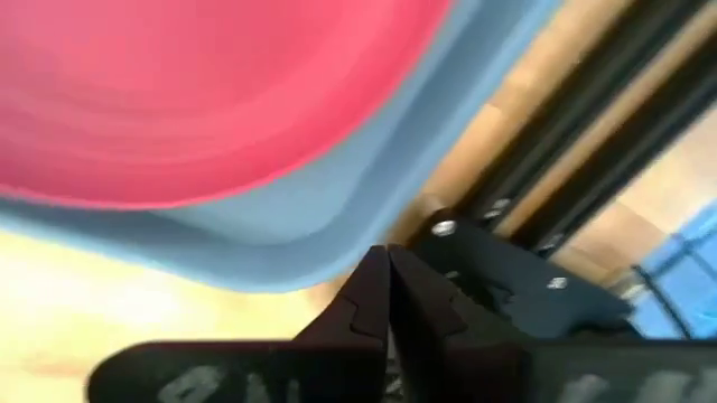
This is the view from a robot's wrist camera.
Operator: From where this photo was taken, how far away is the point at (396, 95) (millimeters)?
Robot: 184 mm
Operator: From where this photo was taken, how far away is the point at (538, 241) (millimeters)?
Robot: 238 mm
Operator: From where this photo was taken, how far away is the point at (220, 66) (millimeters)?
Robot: 165 mm
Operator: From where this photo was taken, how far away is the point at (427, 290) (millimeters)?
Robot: 75 mm
